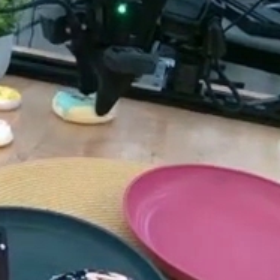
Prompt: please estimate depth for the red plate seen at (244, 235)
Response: 43 centimeters

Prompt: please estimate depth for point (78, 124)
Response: 61 centimeters

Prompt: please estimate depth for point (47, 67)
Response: 76 centimeters

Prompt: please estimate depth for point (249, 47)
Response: 108 centimeters

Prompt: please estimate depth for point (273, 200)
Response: 48 centimeters

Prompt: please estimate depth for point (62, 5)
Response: 54 centimeters

